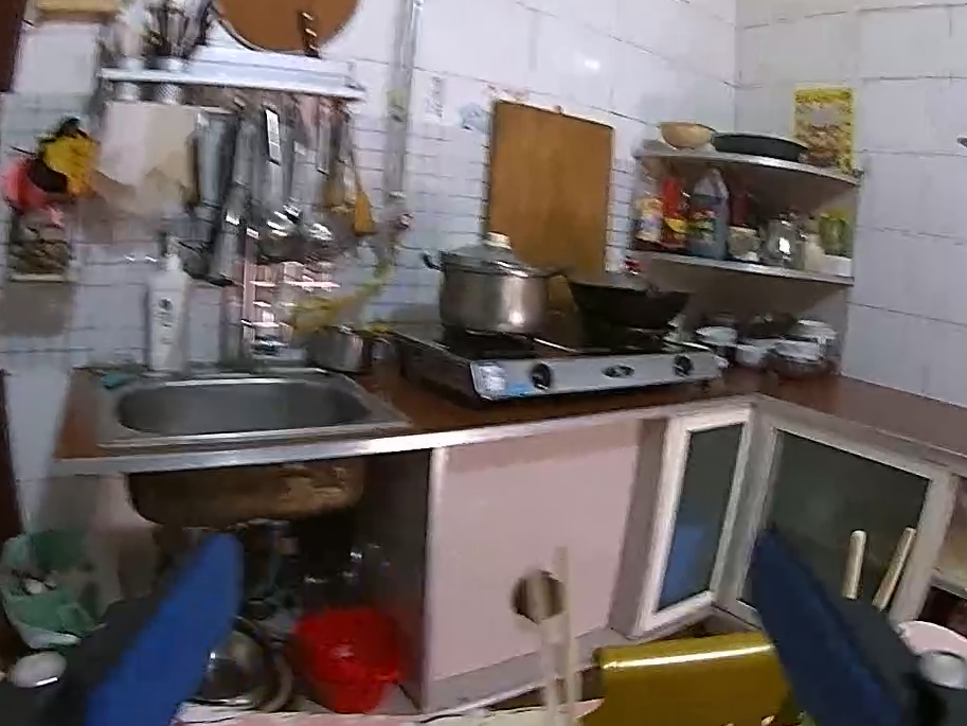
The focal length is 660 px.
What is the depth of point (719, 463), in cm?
153.9
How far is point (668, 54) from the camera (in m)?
1.979
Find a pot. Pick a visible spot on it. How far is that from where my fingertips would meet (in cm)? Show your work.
Where the fingertips would meet: pixel (488, 527), depth ≈ 13.1 cm
Pot: pixel (499, 296), depth ≈ 131.5 cm
Forward = object depth - fingertip depth = 131.5 - 13.1 = 118.4 cm
Right of the fingertips ≈ 1.9 cm
Down from the fingertips ≈ -15.5 cm
Straight-line distance = √(forward² + right² + down²) = √(118.4² + 1.9² + (-15.5)²) = 119.4 cm
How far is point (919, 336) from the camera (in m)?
1.670
